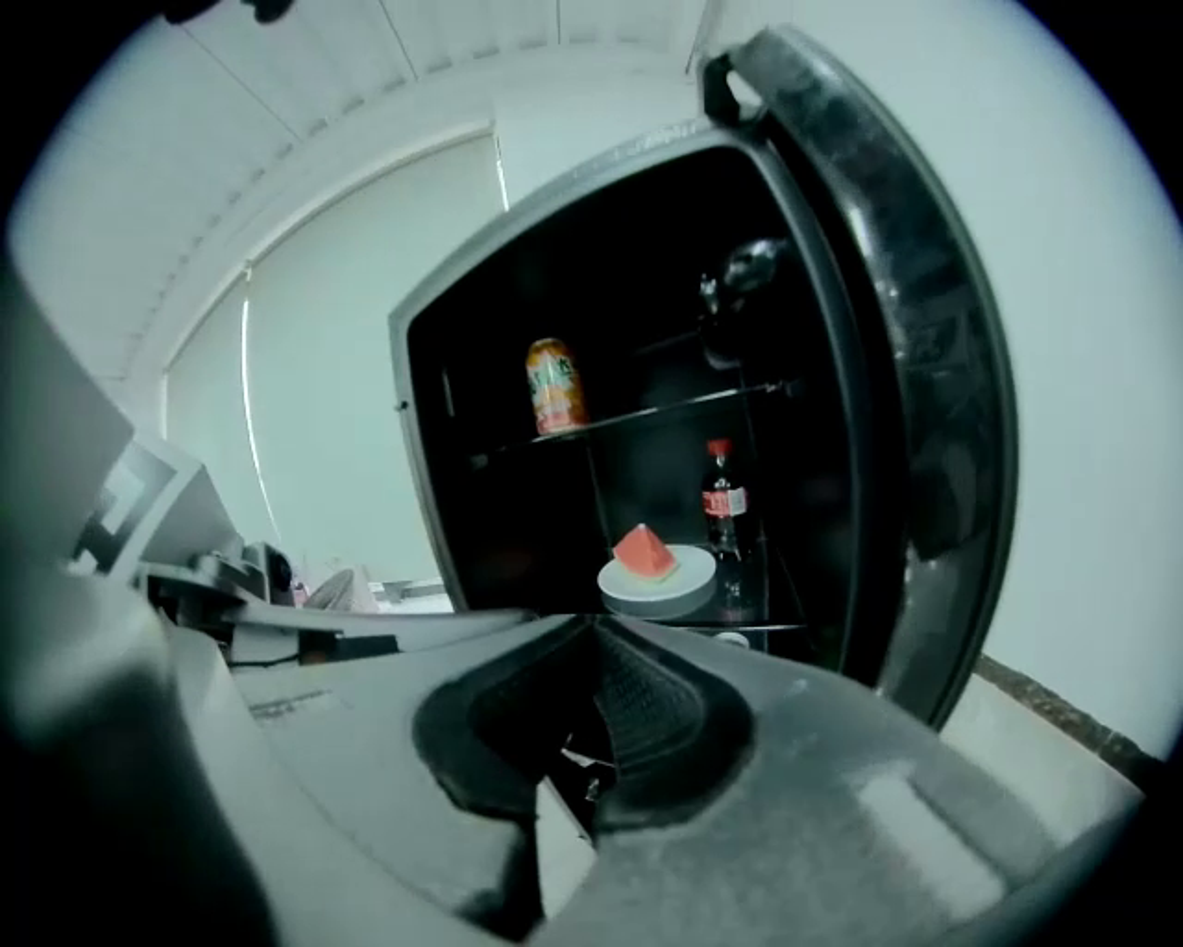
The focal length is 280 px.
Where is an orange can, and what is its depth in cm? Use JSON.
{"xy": [557, 389], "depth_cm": 29.7}
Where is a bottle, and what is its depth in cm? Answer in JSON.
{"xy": [725, 494], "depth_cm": 31.2}
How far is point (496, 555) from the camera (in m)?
0.29
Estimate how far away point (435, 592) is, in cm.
100.2
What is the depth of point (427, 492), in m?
0.24
